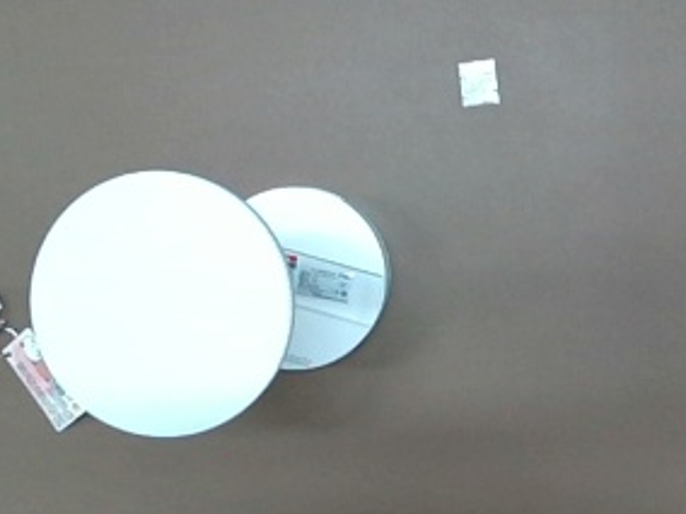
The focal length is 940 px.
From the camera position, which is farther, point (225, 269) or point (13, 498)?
point (13, 498)

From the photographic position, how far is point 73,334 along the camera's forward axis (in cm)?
42.2

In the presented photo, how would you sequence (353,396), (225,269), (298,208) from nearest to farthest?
(225,269)
(298,208)
(353,396)

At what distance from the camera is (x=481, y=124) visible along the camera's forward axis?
2.021 ft

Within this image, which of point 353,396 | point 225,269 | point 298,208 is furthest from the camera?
point 353,396

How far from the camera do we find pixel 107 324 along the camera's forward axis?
420 mm

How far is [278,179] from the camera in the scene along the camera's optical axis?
2.079 ft

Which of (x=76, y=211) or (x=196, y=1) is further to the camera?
(x=196, y=1)

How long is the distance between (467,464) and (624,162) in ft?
0.747

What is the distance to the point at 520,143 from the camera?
2.012ft

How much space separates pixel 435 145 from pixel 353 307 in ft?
0.395

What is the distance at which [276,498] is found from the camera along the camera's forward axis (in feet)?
2.116

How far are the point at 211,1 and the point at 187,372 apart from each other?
310 millimetres

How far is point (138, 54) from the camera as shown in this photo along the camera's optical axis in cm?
64.1

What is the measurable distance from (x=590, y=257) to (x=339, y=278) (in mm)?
167

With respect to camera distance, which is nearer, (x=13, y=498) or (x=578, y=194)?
(x=578, y=194)

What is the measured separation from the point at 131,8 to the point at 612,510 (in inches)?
18.40

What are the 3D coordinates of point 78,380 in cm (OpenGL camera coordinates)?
(-11.5, -5.4, -42.4)

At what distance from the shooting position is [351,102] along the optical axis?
626mm

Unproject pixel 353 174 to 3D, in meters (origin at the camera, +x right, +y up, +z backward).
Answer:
(0.008, 0.055, -0.628)

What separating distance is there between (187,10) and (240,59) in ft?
0.159

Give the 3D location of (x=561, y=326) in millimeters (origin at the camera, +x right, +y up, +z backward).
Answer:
(146, -47, -616)

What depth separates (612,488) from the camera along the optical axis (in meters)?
0.617
